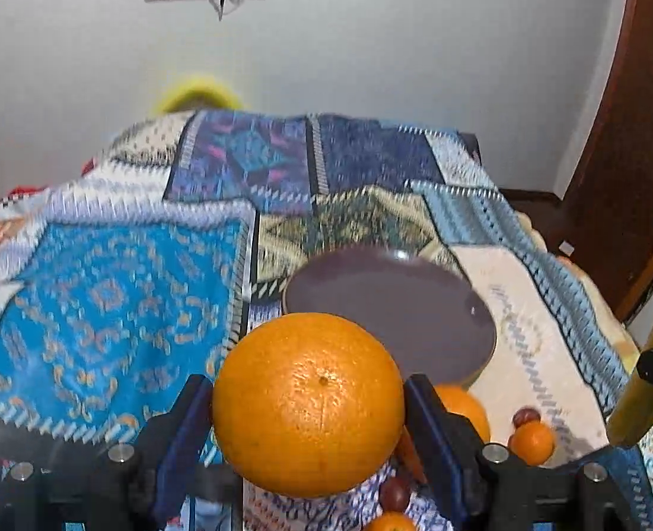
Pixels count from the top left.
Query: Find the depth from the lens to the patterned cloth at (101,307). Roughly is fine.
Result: 26cm
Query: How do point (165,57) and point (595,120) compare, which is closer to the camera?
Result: point (165,57)
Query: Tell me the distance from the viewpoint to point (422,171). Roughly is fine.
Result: 56cm
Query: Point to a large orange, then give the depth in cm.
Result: (309,404), 9cm
